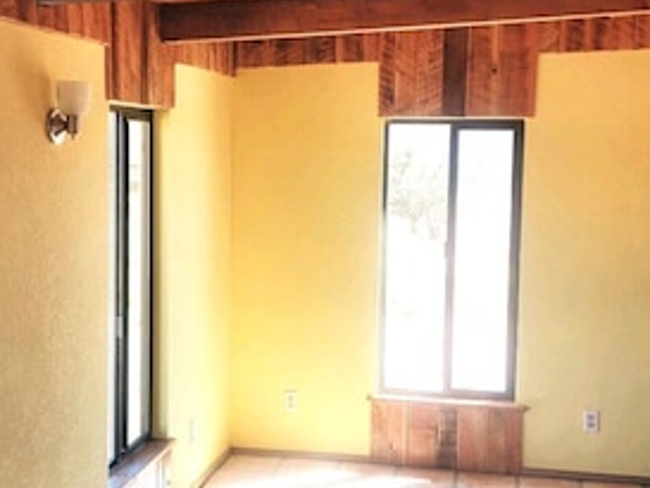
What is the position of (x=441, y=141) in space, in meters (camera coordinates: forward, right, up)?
(4.96, 0.64, 0.57)

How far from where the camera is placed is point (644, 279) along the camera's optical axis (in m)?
4.81

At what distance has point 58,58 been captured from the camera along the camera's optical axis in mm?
3060

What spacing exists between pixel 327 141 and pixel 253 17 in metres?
1.21

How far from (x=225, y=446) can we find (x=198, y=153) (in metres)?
1.79

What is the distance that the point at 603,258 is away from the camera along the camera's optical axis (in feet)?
15.8

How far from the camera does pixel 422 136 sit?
4982 millimetres

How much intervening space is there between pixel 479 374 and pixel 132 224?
2208 mm

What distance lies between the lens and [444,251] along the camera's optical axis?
5.04 meters

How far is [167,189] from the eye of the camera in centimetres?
414

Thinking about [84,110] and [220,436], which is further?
[220,436]

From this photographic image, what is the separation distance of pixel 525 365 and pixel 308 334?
1.22 metres

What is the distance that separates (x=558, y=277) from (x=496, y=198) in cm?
54

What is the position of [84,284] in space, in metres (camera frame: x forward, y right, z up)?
(3.34, -0.90, -0.15)

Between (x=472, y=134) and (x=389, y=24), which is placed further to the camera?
(x=472, y=134)

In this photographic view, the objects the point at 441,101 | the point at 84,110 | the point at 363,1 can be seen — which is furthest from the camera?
the point at 441,101

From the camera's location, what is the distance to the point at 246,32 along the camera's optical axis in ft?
13.0

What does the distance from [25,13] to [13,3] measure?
0.07 m

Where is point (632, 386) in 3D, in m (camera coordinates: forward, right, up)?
(4.88, 1.64, -0.76)

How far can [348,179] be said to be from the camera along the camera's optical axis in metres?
5.02

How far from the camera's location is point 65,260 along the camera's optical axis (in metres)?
3.17

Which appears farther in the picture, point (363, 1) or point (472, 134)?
point (472, 134)

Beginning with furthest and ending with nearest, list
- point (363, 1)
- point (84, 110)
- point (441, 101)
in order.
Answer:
point (441, 101) > point (363, 1) > point (84, 110)
